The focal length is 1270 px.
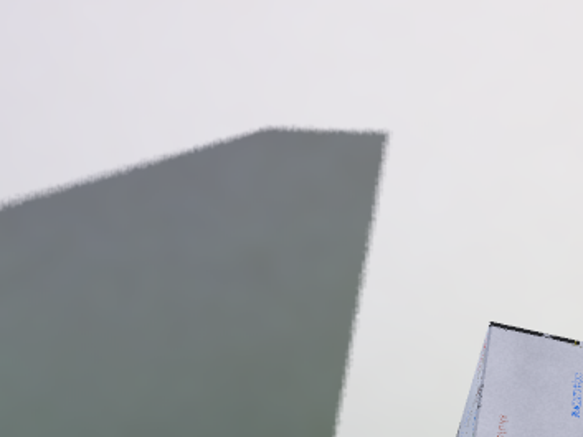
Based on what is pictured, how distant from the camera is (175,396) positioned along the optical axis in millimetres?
584

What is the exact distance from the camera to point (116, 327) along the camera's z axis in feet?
1.777

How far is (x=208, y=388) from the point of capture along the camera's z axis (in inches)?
23.00

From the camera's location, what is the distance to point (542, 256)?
557 mm

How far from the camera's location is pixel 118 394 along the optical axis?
0.576 metres

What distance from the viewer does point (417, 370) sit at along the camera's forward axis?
60.2 centimetres

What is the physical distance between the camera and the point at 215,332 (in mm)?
556

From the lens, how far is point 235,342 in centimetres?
56.3

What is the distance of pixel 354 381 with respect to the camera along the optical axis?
0.600 m
